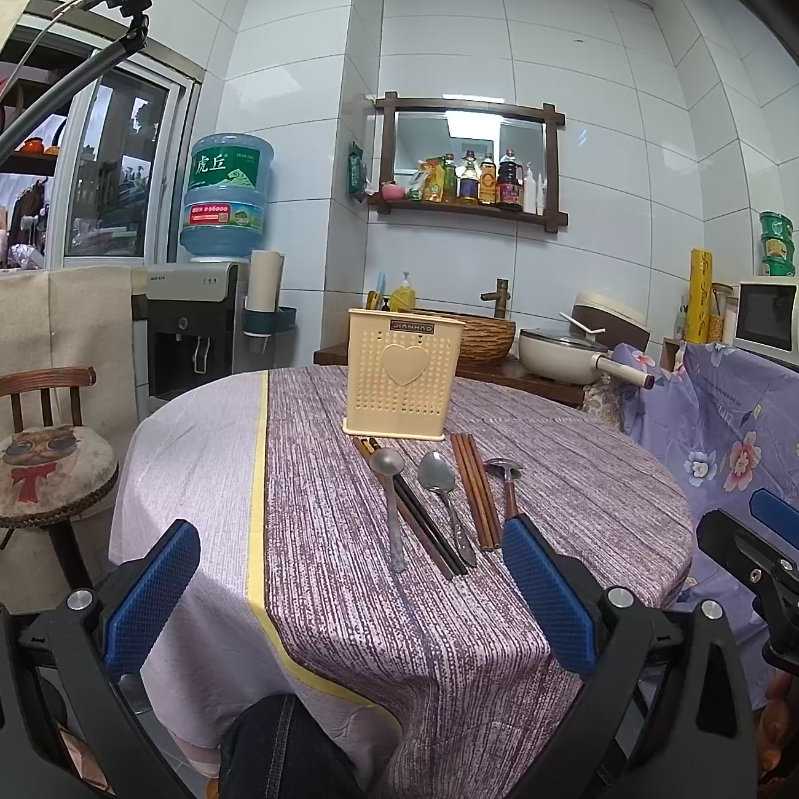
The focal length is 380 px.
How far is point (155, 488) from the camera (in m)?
0.306
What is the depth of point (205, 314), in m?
0.934
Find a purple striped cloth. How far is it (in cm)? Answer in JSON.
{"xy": [565, 468], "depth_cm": 41.5}
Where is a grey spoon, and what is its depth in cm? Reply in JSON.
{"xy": [391, 501], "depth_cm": 31.7}
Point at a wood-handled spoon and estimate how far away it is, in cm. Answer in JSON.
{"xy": [507, 480], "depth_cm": 34.9}
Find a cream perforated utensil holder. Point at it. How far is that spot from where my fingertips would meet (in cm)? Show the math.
Where the fingertips would meet: pixel (350, 510), depth ≈ 13.1 cm
Cream perforated utensil holder: pixel (399, 375), depth ≈ 45.1 cm
Forward = object depth - fingertip depth = 45.1 - 13.1 = 32.0 cm
Right of the fingertips ≈ 5.9 cm
Down from the fingertips ≈ -7.9 cm
Distance = √(forward² + right² + down²) = √(32.0² + 5.9² + (-7.9)²) = 33.5 cm
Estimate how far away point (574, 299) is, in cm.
121.6
